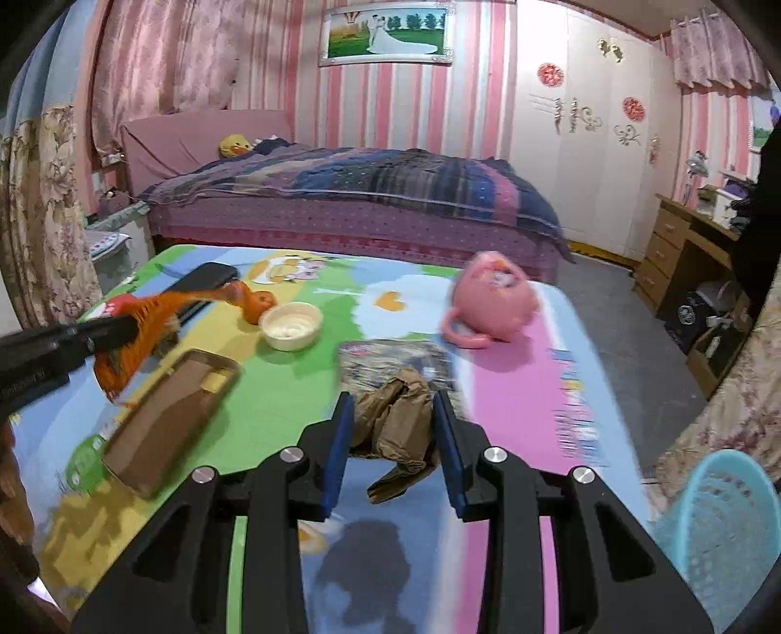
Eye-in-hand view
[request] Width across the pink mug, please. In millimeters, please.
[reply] 78
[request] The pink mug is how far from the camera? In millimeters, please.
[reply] 265
